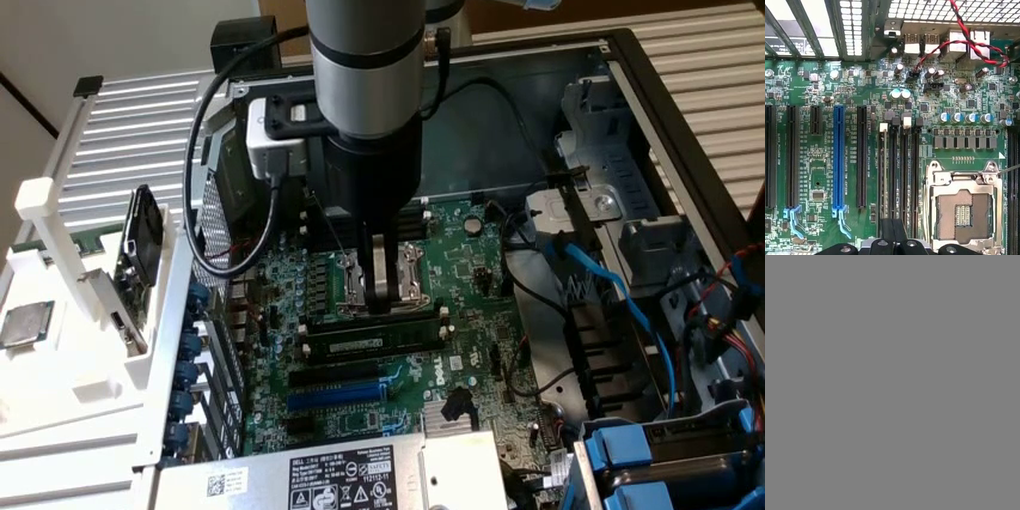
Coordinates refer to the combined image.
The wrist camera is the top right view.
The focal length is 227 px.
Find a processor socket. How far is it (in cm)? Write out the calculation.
Pixel: (962, 215)
Edge pixels: (923, 209), (1001, 209)
Apparent span = 1001 - 923 = 78 px
Real span ≈ 7.8 cm
Depth = focal length × real span / apparent span = 227 × 7.8 / 78 = 22.7 cm
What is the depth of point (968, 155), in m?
0.216
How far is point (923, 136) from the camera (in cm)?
21.4
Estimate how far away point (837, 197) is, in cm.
20.0
